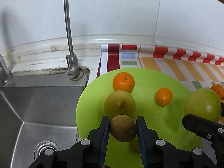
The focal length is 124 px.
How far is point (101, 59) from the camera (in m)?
0.34
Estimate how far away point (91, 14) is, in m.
0.28
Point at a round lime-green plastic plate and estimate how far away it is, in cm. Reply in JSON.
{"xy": [164, 132], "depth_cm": 18.1}
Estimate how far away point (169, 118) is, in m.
0.20
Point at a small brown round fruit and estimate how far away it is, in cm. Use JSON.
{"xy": [123, 131], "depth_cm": 10.5}
